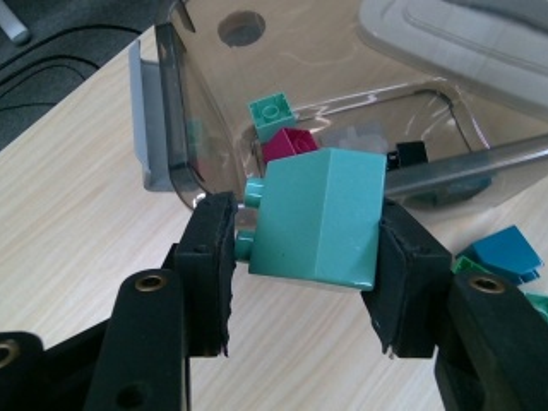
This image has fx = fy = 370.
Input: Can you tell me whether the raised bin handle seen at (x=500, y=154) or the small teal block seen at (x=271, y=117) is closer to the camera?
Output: The raised bin handle, I think.
